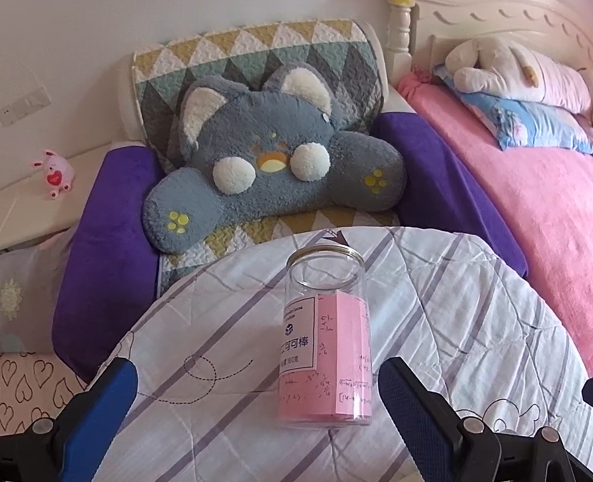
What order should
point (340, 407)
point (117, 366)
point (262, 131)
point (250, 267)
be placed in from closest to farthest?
1. point (117, 366)
2. point (340, 407)
3. point (250, 267)
4. point (262, 131)

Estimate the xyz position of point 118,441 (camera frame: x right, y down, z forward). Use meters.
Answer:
(-0.150, 0.172, 0.194)

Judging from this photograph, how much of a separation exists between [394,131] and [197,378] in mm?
721

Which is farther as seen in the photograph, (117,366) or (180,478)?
(180,478)

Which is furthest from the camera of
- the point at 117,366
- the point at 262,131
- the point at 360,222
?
the point at 360,222

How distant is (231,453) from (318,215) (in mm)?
657

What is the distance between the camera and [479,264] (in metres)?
0.300

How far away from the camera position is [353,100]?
78.8cm

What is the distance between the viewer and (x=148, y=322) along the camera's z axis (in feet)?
0.890

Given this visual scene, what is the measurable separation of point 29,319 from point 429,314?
3.085 feet

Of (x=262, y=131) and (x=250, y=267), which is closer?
(x=250, y=267)

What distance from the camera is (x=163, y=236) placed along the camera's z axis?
2.198 ft

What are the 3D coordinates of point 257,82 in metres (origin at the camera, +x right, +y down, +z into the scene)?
(-0.089, -0.412, 0.727)

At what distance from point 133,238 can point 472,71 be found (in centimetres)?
103.8

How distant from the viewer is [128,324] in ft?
1.602

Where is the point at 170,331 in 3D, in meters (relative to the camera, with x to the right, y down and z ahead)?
(-0.117, 0.084, 0.264)

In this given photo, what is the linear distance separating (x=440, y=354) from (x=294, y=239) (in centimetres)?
18.8

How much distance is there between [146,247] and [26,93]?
2.657 ft

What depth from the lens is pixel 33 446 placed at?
4.2 cm

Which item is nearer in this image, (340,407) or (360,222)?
(340,407)

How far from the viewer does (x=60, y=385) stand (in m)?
0.592

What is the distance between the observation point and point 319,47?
729 millimetres

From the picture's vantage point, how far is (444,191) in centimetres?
58.9
